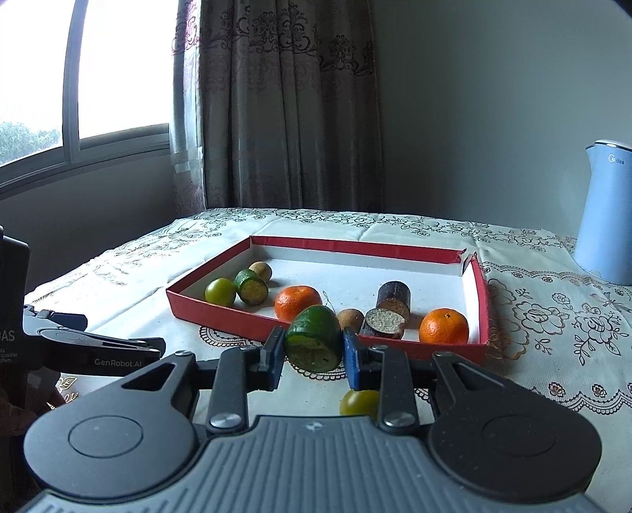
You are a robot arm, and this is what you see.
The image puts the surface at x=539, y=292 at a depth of 30.3 cm.
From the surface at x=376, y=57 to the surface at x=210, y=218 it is 110.6 cm.
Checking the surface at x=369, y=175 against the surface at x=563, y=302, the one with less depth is the surface at x=563, y=302.
